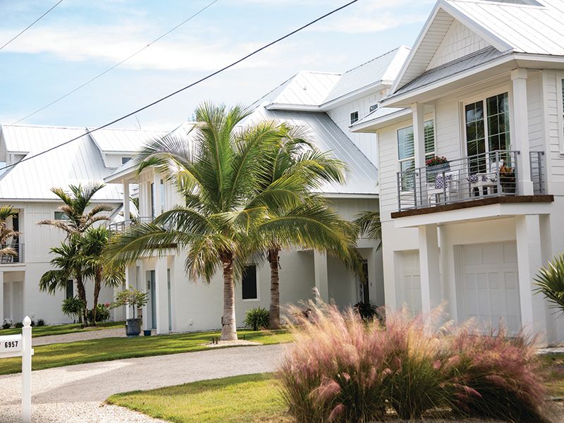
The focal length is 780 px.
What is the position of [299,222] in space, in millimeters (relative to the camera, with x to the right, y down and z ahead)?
(473, 288, 20468)

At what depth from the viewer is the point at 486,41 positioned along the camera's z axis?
17757 mm

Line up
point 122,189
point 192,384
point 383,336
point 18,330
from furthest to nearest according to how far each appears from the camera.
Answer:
point 122,189 → point 18,330 → point 192,384 → point 383,336

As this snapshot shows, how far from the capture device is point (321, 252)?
856 inches

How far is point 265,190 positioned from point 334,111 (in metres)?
13.7

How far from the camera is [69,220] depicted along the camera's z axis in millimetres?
33923

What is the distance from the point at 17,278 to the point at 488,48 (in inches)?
1141

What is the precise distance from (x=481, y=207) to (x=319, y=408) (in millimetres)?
9149

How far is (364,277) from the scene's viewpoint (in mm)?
24589

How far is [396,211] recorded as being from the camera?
20979 mm

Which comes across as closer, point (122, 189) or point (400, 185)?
point (400, 185)

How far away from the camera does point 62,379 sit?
1502cm

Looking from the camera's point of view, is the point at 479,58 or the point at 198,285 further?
the point at 198,285

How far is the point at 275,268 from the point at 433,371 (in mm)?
15989

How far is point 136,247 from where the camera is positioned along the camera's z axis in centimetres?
2044

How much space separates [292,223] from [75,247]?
14.3 m

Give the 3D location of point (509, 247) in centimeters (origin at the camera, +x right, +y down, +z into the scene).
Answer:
(536, 86, 1832)

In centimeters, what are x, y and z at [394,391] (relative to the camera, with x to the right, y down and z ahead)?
(128, 206, 887)

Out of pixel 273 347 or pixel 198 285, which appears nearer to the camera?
pixel 273 347

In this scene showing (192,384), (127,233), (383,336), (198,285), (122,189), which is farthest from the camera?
(122,189)

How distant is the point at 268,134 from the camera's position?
20766 mm

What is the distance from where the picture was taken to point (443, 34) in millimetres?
19430

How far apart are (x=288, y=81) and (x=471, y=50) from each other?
16.8 meters
